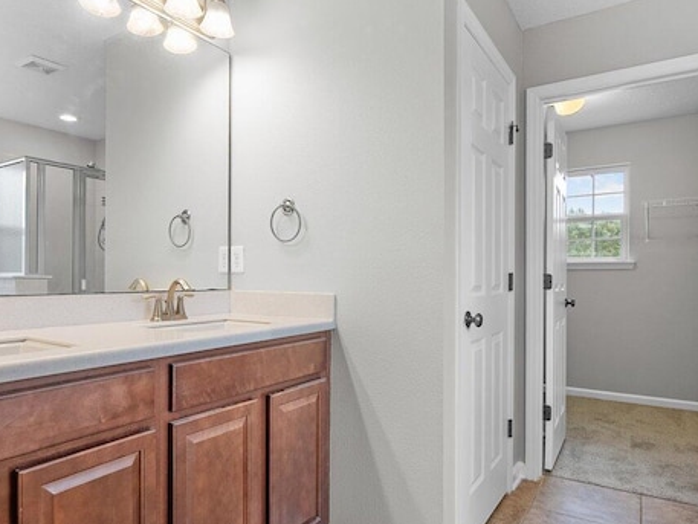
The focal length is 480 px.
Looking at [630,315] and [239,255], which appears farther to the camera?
[630,315]

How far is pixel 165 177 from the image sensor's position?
2011 millimetres

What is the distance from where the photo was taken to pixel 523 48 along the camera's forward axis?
2.74m

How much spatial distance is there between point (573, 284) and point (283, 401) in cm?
367

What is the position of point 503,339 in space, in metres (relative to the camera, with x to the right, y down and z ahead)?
(0.74, 0.38, 2.33)

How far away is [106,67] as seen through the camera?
178cm

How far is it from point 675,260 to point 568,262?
0.80 metres

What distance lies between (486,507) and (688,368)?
2812 millimetres

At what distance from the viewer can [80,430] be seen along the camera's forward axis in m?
1.03

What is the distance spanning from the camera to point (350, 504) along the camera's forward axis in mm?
1801

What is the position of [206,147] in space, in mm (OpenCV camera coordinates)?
(-631, -505, 2116)

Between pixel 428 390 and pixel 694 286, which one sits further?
pixel 694 286

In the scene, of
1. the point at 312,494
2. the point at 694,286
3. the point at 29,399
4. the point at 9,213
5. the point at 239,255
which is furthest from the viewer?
the point at 694,286

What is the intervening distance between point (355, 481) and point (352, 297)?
699 millimetres

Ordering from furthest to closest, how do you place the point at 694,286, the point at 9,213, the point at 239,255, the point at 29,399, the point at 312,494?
the point at 694,286
the point at 239,255
the point at 312,494
the point at 9,213
the point at 29,399

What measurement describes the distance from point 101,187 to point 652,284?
421 cm

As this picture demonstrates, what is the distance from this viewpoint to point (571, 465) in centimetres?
276

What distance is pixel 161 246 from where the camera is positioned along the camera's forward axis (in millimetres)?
1959

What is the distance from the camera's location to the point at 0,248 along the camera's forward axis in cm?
146

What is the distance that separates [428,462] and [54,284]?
4.65 ft

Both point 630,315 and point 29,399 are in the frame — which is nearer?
point 29,399

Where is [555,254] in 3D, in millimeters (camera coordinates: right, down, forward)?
(1161, -39, 2747)

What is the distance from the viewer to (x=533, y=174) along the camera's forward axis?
2.61 metres
